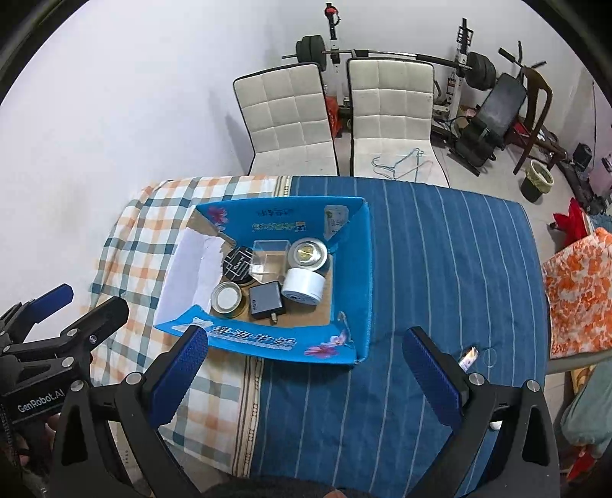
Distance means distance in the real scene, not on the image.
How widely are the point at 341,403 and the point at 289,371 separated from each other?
10.3 centimetres

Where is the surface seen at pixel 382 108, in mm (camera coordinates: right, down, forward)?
(350, -674, 844)

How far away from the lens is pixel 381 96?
79.6 centimetres

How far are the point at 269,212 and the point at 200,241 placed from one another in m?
0.152

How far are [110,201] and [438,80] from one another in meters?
2.279

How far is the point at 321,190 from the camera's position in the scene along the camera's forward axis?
1.661ft

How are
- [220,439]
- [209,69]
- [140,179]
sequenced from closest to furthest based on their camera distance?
[220,439], [140,179], [209,69]

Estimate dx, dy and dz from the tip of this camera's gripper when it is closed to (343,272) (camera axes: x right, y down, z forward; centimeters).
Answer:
(6.4, -1.6, 25.3)

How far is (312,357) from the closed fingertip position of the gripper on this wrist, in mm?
161

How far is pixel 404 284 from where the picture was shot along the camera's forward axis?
0.388 m

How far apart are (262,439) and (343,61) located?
209.1 cm

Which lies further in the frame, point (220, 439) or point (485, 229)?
point (485, 229)

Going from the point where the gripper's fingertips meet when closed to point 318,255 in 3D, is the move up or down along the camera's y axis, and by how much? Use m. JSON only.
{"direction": "up", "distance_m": 0.044}

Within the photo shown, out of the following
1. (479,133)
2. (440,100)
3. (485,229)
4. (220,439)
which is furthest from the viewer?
(440,100)

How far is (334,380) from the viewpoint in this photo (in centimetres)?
34.3

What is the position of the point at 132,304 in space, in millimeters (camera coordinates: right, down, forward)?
(-439, 112, 478)

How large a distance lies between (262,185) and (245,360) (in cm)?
39.5

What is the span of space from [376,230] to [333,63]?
1637mm

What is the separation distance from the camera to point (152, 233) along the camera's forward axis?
0.550 m

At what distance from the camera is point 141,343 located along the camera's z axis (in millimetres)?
429

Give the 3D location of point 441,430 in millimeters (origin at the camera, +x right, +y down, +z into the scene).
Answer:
(230, 283, 264)

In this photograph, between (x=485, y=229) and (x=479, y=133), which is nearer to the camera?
(x=485, y=229)

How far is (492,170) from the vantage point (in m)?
1.276

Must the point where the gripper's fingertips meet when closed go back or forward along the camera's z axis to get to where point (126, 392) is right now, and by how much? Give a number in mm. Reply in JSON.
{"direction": "back", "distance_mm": 74}

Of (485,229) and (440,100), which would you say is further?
(440,100)

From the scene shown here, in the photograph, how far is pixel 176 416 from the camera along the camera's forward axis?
34.8cm

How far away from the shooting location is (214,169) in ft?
3.329
